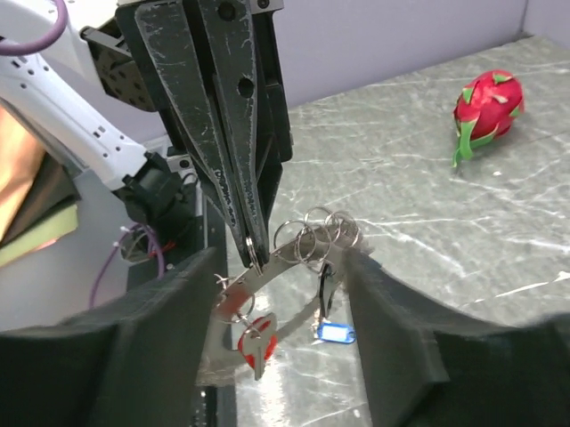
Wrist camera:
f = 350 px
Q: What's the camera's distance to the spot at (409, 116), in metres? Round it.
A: 0.65 metres from the camera.
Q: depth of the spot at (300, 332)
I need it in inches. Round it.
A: Close to 17 inches.
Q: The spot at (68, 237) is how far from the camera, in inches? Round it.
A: It's 26 inches away.
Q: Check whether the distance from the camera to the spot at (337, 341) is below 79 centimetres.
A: yes
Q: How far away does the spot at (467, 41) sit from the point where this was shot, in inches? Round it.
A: Somewhere near 30 inches.
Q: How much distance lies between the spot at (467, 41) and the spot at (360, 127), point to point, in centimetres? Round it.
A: It's about 34 centimetres.
